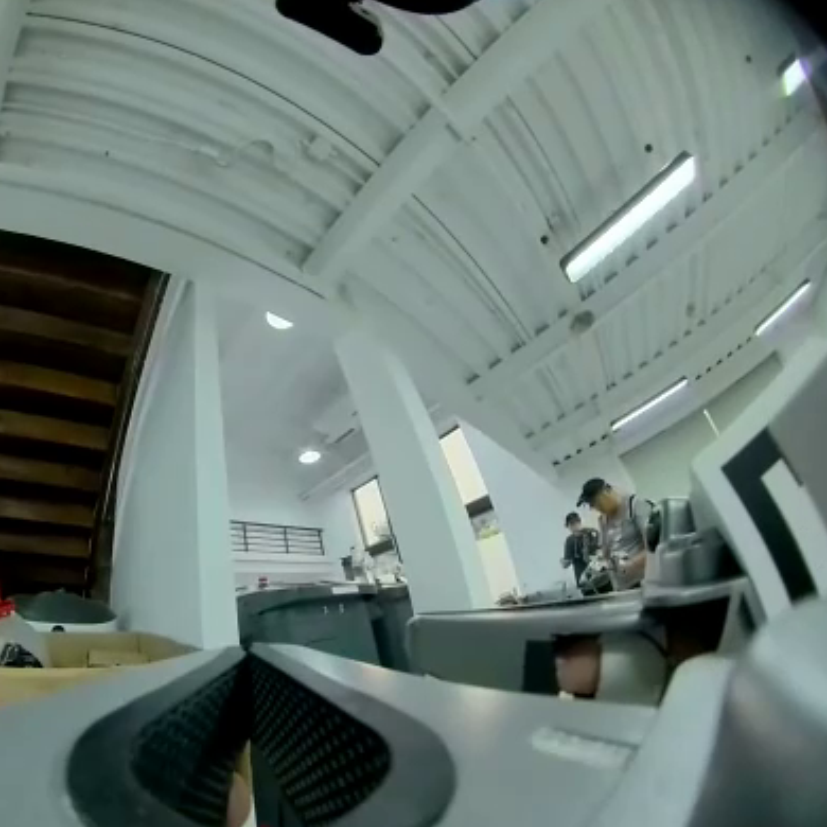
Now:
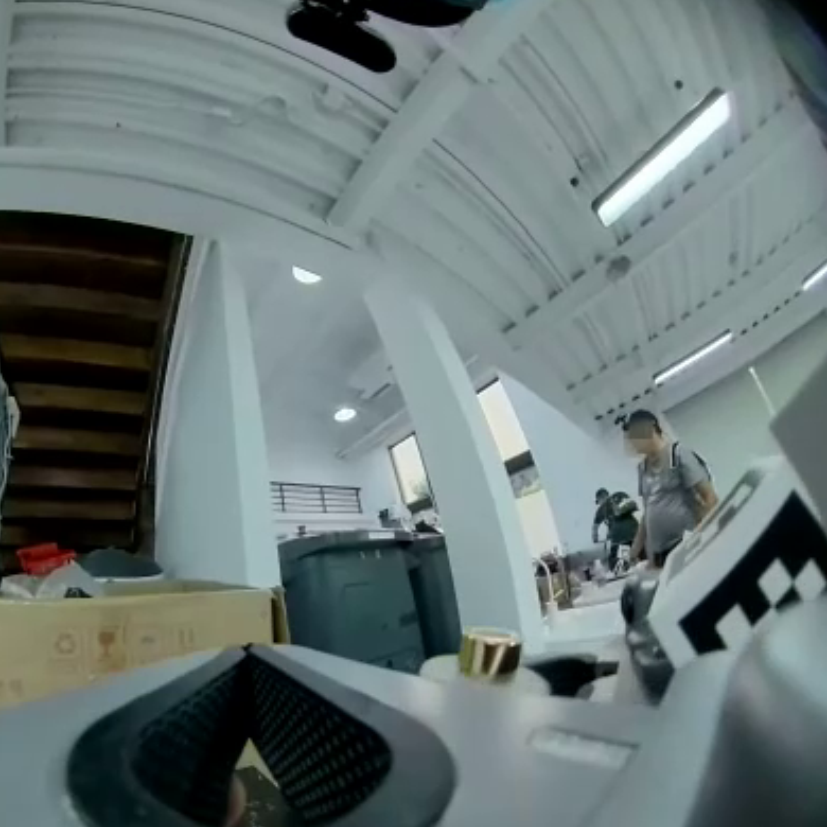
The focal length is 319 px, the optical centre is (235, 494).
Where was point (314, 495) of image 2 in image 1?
[277, 535]
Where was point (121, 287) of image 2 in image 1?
[93, 318]
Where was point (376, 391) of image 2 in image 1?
[340, 435]
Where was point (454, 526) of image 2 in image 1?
[418, 577]
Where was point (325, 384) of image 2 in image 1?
[290, 427]
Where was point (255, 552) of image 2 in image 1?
[211, 605]
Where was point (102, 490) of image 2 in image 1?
[57, 525]
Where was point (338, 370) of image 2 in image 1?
[304, 413]
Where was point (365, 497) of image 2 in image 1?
[328, 538]
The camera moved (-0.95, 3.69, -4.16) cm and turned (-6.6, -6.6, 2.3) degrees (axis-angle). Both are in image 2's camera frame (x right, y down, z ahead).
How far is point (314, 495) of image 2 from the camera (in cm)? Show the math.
In image 1: (277, 535)
Lens distortion: small
Without the rotation = (277, 535) rotated by (6.6, 6.6, -2.3) degrees = (316, 496)
Disparity in x = 316 - 314 = 2 px, too small to triangulate
Estimated depth ≈ 686.9 cm
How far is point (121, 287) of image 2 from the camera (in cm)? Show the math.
In image 1: (93, 318)
Lens distortion: too large to triangulate
Estimated depth ≈ 142.5 cm
